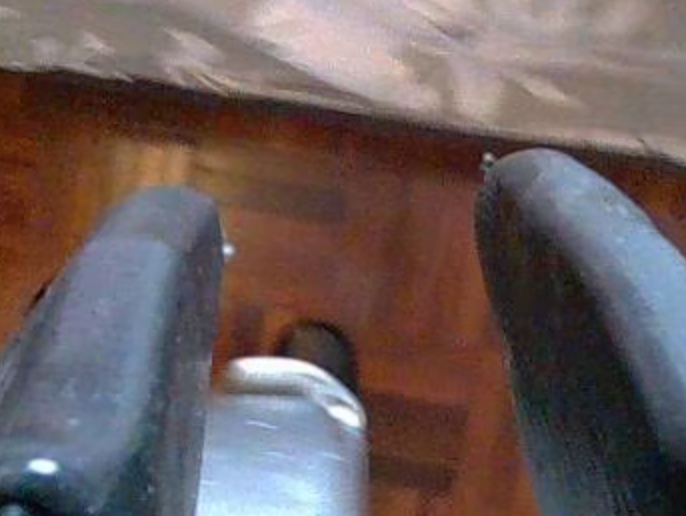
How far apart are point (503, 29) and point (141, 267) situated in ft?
0.92

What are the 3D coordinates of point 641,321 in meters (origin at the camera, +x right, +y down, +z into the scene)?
(0.024, 0.005, 0.064)

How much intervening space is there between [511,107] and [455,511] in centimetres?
38.0

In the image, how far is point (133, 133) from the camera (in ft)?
2.20

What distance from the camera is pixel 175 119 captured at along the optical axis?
0.67 m

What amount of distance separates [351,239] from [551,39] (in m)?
0.35

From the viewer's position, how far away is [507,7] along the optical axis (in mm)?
301

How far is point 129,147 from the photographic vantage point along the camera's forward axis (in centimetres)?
67.1

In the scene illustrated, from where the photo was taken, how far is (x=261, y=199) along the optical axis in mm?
665

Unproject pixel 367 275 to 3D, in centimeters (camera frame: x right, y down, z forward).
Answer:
(1.8, 1.5, 66.5)

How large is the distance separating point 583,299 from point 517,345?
0.02m

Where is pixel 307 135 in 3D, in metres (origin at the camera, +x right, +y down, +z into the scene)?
(-0.031, -0.100, 0.658)

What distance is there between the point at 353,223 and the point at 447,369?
0.473ft

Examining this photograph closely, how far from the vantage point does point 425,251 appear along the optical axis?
2.166 feet

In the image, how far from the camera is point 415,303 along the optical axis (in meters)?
0.66

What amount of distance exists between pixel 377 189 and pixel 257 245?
110 mm

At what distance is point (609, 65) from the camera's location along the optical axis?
1.168 ft

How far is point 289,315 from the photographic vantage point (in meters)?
0.67
